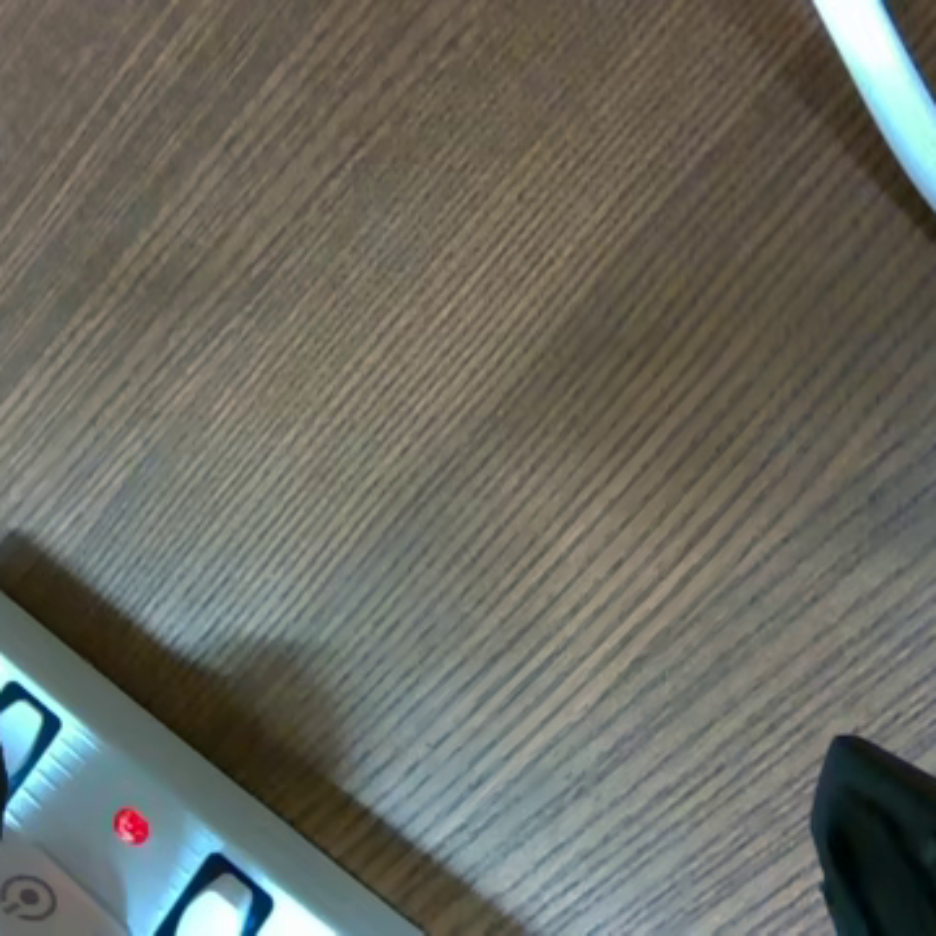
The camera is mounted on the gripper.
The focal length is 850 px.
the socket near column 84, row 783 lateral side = Left.
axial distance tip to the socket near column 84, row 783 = 0.05 m.
